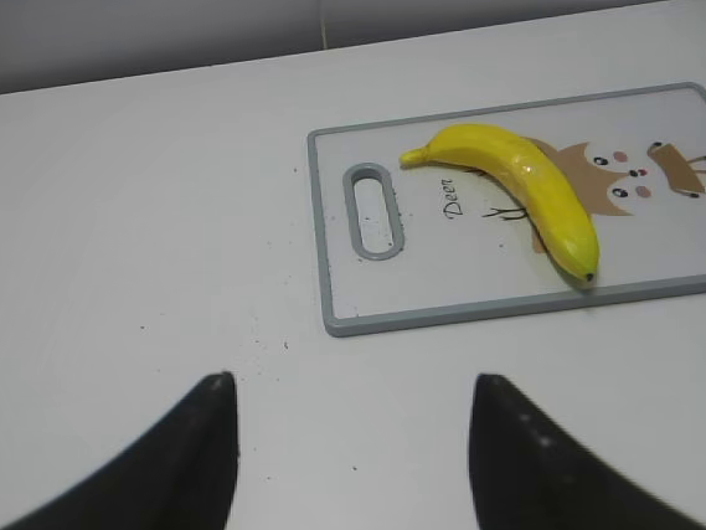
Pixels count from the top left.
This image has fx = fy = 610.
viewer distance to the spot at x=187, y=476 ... 88 millimeters
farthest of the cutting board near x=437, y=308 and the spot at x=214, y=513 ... The cutting board near x=437, y=308
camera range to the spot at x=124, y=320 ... 433 millimeters
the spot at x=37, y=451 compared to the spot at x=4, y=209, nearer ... The spot at x=37, y=451
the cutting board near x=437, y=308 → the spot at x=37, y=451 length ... 266 millimeters
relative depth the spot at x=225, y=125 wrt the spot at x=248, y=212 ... 81 millimeters
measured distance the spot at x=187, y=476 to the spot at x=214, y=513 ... 19 millimeters
